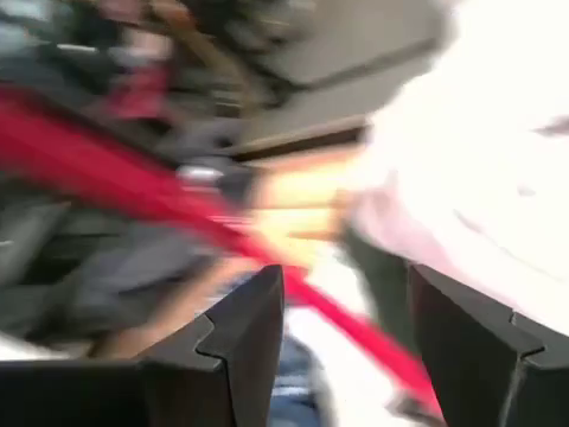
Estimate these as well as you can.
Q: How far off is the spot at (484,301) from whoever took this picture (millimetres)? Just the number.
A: 77
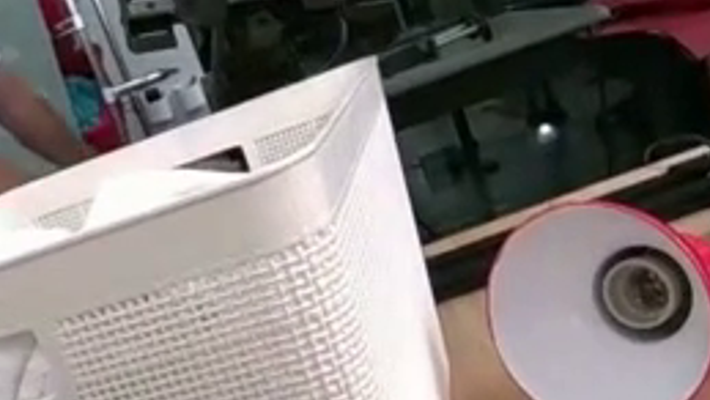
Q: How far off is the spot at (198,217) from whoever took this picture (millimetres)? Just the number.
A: 280
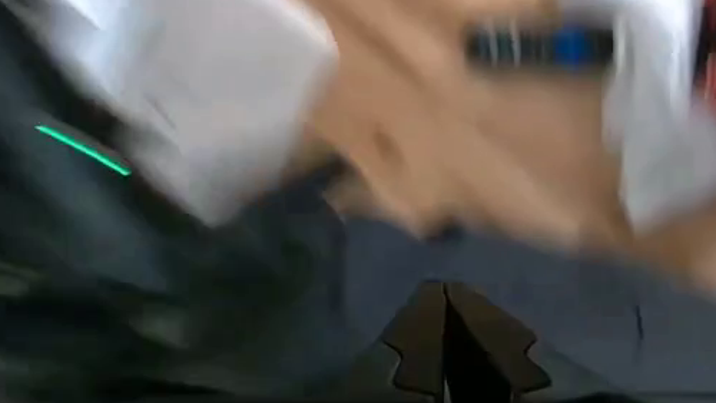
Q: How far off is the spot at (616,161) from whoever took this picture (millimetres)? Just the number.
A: 379
